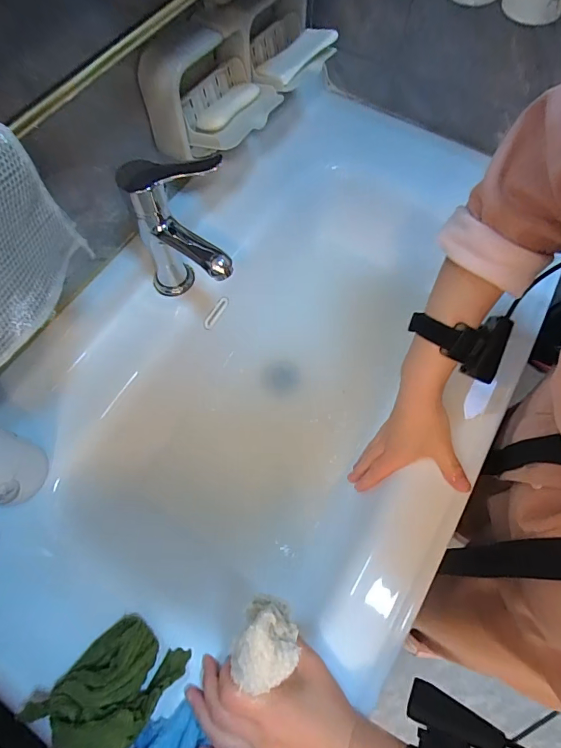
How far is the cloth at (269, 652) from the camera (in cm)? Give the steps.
Edge pixels: (263, 596), (263, 694)
Actual size ≈ 7.9 cm
Size in the image = 694 − 596 = 98 px
Focal length ≈ 400 px
Depth = focal length × actual size / size in the image = 400 × 7.9 / 98 = 32.2 cm
